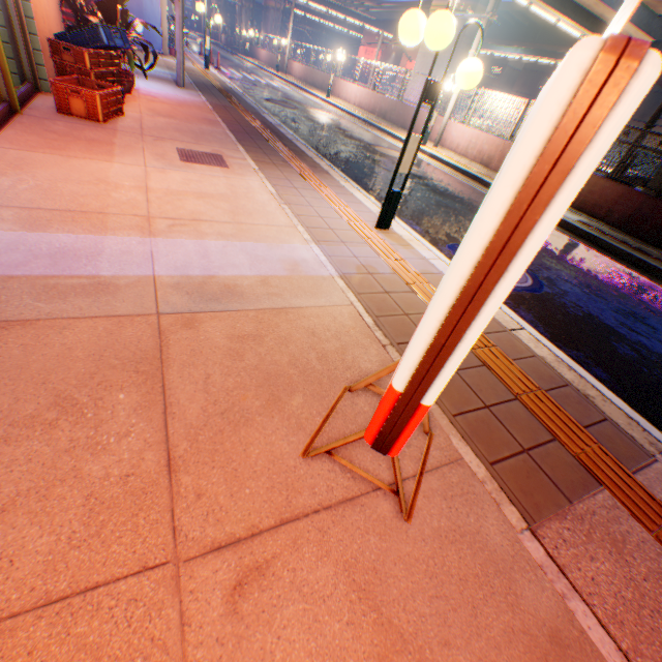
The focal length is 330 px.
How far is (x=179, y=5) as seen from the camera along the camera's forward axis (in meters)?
8.37

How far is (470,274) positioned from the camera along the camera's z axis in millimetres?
785

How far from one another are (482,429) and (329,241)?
8.41 ft

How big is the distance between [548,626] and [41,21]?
930 centimetres

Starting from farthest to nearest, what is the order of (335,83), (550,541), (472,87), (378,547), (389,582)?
(335,83)
(472,87)
(550,541)
(378,547)
(389,582)

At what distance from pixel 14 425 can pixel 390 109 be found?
794 inches

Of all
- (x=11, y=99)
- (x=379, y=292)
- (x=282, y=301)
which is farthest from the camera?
(x=11, y=99)

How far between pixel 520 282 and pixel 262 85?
19.9 metres

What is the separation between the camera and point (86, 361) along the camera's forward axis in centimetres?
179

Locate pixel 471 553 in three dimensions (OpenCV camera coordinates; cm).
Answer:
(64, 102, 151)

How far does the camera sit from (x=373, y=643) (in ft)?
3.89

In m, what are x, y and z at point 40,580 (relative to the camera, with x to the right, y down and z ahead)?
(-0.96, 0.83, 1.10)

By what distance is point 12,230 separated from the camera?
2506 millimetres

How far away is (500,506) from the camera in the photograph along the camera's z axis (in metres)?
1.73

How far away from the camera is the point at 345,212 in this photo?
4.72m

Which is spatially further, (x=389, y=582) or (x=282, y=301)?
(x=282, y=301)

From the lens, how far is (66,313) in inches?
79.0

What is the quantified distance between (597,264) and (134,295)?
8.29 metres

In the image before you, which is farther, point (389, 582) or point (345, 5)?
point (345, 5)

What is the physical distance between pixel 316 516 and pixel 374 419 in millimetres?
634

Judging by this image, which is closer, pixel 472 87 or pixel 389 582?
pixel 389 582

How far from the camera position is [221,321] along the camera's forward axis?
7.56 ft

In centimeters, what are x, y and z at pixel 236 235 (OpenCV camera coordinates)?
(-96, -97, 335)
